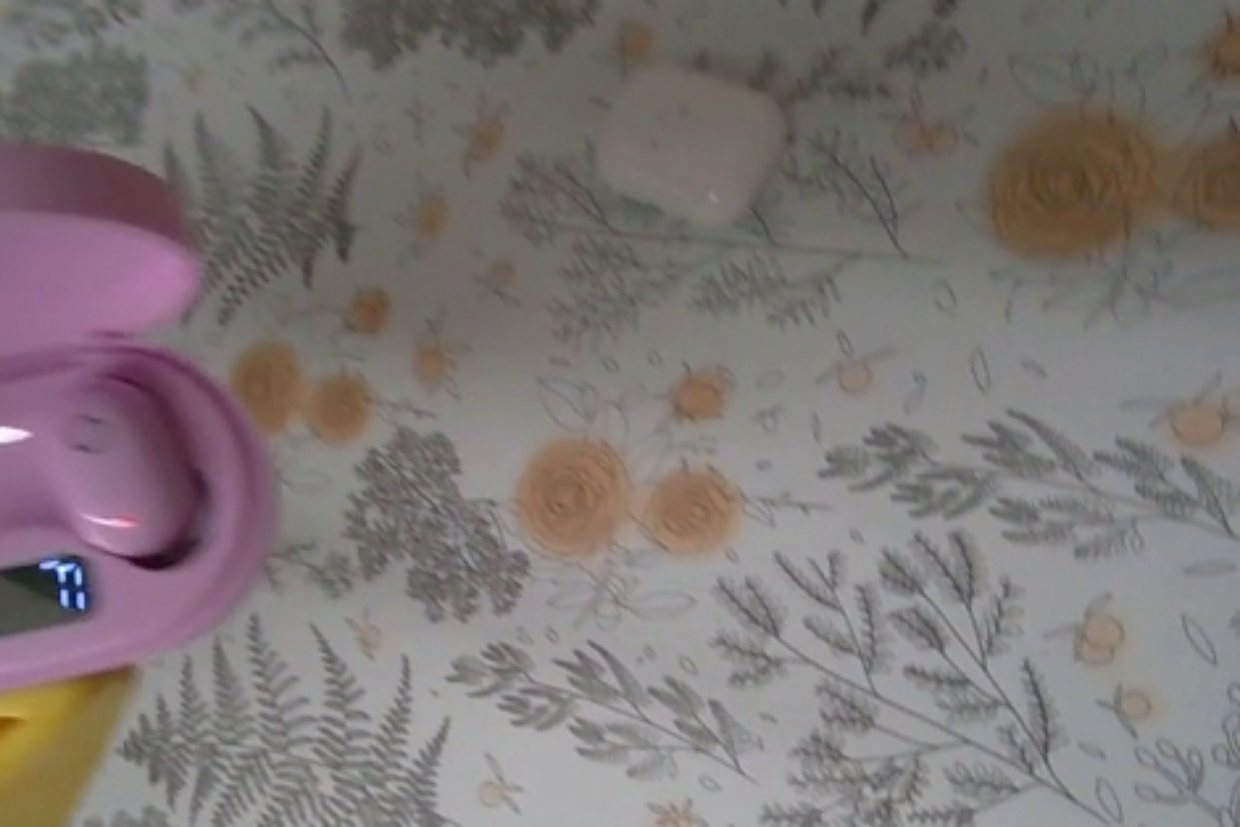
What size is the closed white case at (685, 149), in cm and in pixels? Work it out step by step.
Real size ≈ 4.4 cm
Opposite edges: (659, 209), (718, 77)
Size in the image = sqrt((718 - 659)^2 + (209 - 77)^2) = 145 px
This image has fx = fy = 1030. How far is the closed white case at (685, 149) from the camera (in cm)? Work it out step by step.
Distance from the camera = focal length * real size / size in the image = 1030 * 4.4 / 145 = 31.3 cm
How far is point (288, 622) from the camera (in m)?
0.40
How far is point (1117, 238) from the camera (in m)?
0.28
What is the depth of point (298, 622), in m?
0.40
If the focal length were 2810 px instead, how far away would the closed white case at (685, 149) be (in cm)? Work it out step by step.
Distance from the camera = focal length * real size / size in the image = 2810 * 4.4 / 145 = 85.3 cm
